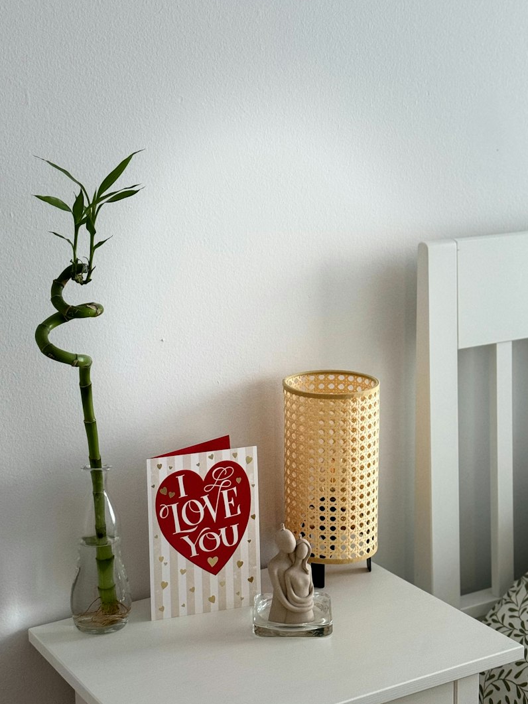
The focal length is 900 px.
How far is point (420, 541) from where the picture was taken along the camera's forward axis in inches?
56.4

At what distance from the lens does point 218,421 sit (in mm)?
1292

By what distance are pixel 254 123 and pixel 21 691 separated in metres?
0.82

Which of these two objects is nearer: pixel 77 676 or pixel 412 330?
pixel 77 676

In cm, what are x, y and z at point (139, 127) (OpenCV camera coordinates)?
(-16, -29, 116)

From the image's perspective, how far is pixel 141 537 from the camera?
1.26 m

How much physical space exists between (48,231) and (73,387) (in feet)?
0.66

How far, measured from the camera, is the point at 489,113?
145cm

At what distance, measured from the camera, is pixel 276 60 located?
124 cm

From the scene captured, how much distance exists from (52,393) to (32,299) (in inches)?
4.8

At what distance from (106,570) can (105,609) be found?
5 centimetres

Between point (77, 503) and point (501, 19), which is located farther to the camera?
point (501, 19)

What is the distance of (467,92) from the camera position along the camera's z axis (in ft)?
4.67

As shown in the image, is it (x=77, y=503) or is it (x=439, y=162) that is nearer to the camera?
(x=77, y=503)

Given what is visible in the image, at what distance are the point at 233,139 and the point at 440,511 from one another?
65 centimetres

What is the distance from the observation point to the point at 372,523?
4.14ft

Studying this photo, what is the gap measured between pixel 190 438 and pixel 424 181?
548 millimetres

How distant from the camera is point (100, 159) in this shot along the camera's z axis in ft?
3.75

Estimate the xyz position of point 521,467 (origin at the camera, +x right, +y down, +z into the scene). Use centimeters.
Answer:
(46, 21, 162)

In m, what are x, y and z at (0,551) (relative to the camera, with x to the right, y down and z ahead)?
(-0.34, 0.26, 1.16)

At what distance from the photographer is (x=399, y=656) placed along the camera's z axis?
3.53ft
